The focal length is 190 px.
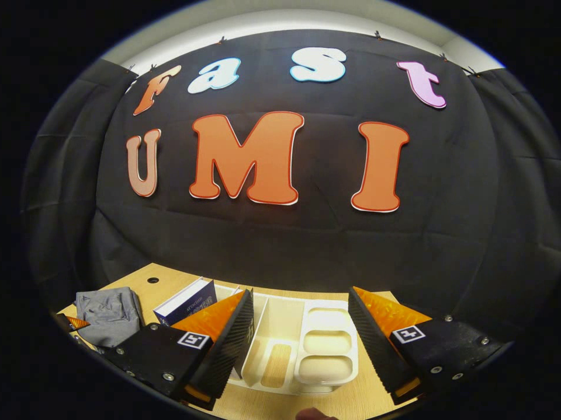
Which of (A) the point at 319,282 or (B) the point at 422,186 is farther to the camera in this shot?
(A) the point at 319,282

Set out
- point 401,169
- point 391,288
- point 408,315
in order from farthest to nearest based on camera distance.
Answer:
1. point 391,288
2. point 401,169
3. point 408,315

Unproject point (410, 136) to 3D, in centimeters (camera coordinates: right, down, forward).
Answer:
(40.9, -27.4, 44.9)

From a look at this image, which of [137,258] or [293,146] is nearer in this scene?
[293,146]

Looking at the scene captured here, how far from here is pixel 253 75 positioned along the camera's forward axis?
47.6 centimetres

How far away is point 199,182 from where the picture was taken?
57.3 centimetres

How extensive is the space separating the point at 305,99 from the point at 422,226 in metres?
0.612

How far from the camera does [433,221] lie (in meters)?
0.504

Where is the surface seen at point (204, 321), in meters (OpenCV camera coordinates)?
(-0.049, 0.079, 0.091)

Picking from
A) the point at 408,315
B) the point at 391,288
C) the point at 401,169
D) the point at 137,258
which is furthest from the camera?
the point at 137,258

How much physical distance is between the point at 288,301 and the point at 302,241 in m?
0.262

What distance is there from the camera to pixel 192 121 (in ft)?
1.736

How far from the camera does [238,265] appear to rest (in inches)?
25.96

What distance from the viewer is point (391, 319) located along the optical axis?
0.263 ft

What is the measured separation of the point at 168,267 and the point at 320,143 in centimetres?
88.3

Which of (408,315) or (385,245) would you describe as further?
(385,245)

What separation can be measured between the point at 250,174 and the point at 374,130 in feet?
1.314

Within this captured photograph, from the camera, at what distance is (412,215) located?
0.512 meters

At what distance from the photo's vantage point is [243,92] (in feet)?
1.609

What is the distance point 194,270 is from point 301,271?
1.505 ft

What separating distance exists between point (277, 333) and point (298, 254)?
0.303m

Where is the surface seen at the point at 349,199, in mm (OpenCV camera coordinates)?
(204, -35, 525)

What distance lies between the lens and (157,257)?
2.380 feet
